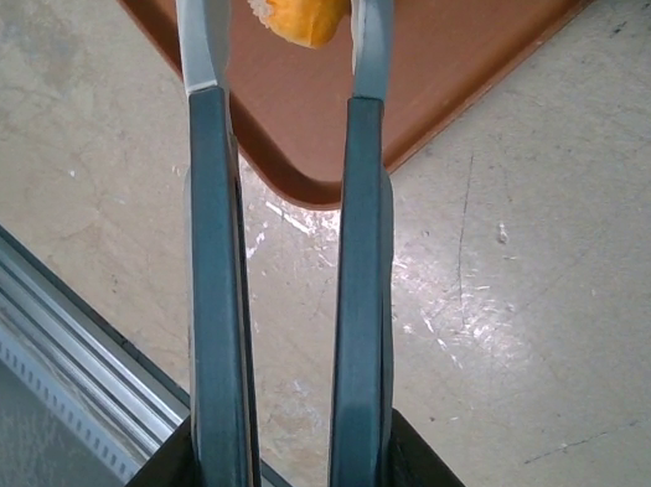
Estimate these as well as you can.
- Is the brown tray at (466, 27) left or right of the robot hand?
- right
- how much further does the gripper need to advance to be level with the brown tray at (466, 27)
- 115 millimetres
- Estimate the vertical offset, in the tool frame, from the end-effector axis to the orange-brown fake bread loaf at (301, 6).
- 75 millimetres up
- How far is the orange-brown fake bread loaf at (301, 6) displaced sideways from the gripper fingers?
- 2 millimetres right
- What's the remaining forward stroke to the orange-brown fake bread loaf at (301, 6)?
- 102 millimetres
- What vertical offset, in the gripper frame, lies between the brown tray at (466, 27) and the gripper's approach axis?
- 69 millimetres up
